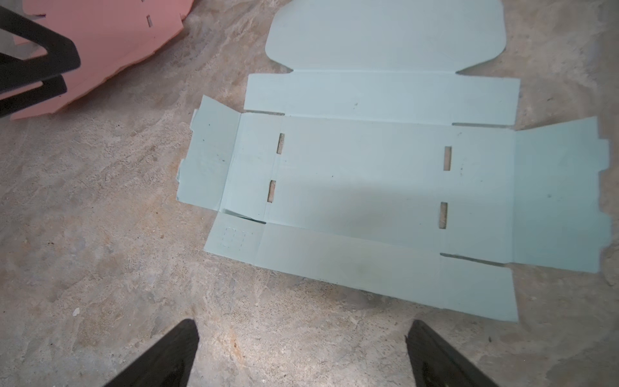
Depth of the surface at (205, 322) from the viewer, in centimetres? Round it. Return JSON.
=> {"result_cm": 20}
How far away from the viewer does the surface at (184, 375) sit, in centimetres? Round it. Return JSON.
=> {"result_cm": 8}
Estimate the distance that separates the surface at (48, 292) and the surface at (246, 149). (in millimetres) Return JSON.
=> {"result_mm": 262}
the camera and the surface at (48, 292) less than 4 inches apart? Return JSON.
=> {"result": false}
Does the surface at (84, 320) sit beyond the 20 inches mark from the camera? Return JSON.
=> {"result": false}
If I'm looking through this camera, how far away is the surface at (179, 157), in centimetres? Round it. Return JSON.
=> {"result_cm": 23}
